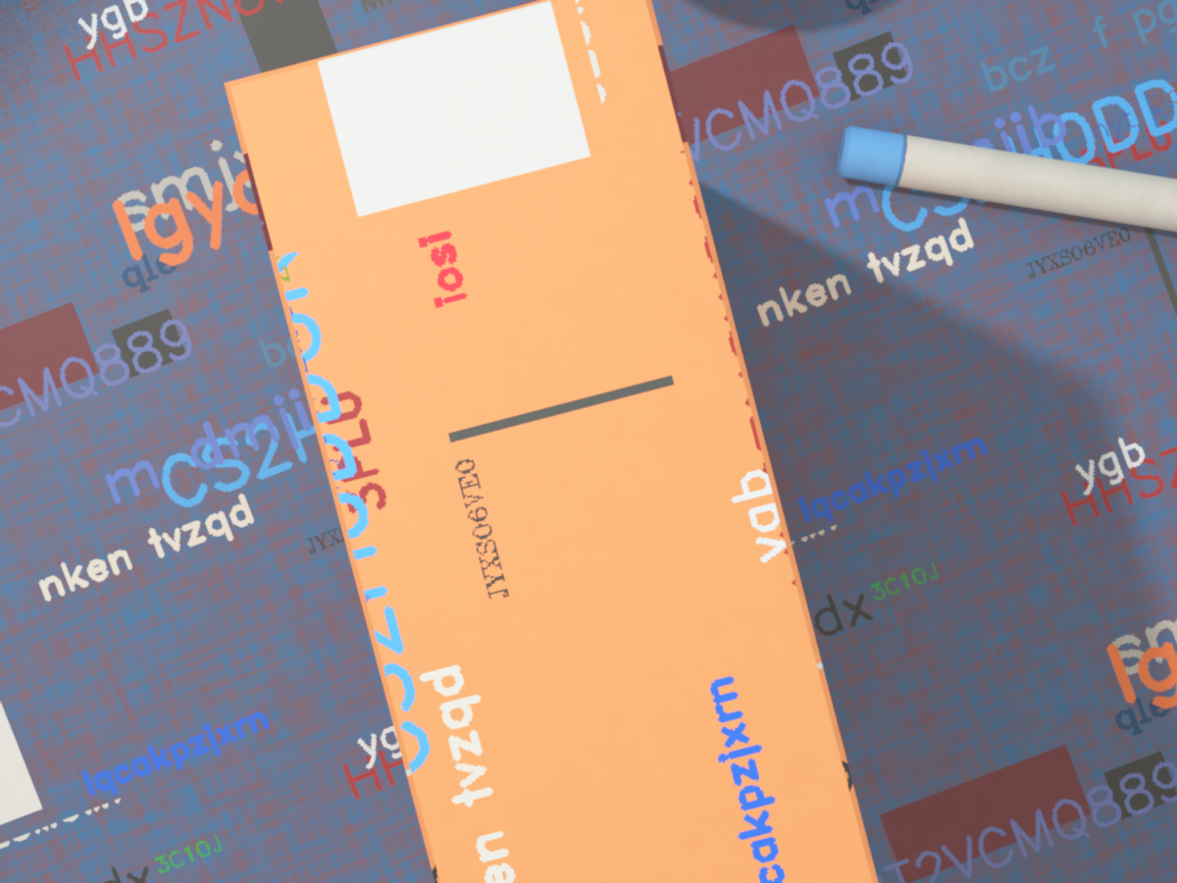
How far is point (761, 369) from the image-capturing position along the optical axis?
1.693 ft

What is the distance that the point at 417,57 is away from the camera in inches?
11.63

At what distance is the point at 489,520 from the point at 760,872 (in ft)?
0.198

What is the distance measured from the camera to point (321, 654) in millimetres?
518

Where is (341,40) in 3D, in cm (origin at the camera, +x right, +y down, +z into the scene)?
(-5.8, -9.4, 51.4)

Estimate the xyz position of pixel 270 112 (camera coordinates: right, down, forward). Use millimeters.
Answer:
(-43, -44, 296)

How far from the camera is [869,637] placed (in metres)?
0.518

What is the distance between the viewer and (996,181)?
0.503 m

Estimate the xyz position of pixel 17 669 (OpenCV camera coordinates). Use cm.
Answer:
(-13.5, 5.4, 51.8)

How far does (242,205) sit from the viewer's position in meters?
0.515

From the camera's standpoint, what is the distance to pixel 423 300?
0.972ft

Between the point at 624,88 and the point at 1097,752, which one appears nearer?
the point at 624,88

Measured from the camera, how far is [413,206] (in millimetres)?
296

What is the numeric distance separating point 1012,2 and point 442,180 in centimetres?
25.7

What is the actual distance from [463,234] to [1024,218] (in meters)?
0.250

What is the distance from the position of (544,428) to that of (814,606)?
0.232 m

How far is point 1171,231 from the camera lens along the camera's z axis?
51.0cm

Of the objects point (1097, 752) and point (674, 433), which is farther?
point (1097, 752)

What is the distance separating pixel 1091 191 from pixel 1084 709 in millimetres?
122

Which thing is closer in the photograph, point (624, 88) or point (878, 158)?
point (624, 88)

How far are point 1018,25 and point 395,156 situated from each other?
0.848ft
